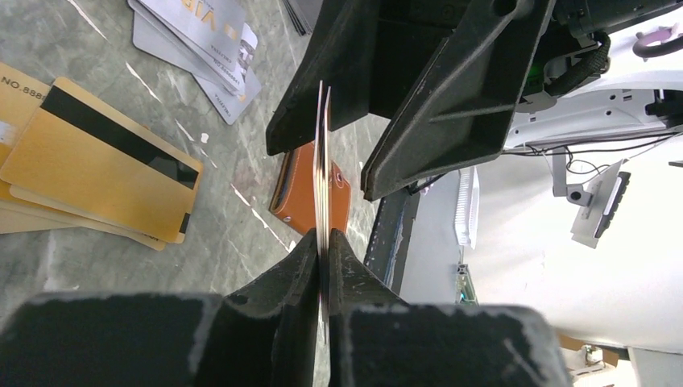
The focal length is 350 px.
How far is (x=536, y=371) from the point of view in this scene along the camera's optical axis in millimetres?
30

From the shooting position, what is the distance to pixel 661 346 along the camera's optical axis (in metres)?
2.05

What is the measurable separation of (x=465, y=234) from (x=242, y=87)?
820mm

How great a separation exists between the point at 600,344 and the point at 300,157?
274.0cm

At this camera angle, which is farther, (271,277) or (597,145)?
(597,145)

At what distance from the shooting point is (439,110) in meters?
0.13

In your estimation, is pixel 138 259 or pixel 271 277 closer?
pixel 271 277

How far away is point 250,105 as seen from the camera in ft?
0.90

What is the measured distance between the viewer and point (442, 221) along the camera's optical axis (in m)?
0.82

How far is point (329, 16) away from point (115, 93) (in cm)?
12.2

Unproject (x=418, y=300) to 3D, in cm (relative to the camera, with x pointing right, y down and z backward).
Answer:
(13.8, 18.5, -61.5)

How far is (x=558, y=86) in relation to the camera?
24.5 cm

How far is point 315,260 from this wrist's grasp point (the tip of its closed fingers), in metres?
0.04

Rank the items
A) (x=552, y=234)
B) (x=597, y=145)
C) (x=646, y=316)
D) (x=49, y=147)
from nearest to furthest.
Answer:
(x=49, y=147) → (x=597, y=145) → (x=552, y=234) → (x=646, y=316)

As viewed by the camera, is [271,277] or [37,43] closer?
[271,277]

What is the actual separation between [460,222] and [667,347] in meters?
2.12

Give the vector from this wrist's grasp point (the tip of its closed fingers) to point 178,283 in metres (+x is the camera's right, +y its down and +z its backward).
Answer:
(-0.092, 0.036, -0.060)

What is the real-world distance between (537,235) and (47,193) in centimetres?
163.8

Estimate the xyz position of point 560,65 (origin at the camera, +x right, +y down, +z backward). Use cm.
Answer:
(15.4, -9.1, -24.0)

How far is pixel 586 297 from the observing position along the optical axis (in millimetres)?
1792

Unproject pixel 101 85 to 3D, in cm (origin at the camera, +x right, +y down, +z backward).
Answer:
(-12.4, -5.7, -17.8)

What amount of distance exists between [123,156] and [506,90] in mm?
189

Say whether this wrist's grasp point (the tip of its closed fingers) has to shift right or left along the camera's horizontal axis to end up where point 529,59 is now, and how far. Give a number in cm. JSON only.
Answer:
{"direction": "right", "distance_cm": 8.2}

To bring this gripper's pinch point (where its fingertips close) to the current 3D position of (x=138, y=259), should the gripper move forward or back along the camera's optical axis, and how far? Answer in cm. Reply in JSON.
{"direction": "forward", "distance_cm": 4.0}

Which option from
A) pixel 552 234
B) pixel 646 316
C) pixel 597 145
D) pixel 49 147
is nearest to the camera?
pixel 49 147

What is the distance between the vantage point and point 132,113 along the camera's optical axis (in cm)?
19.2

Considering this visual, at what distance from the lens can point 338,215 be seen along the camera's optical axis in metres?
0.36
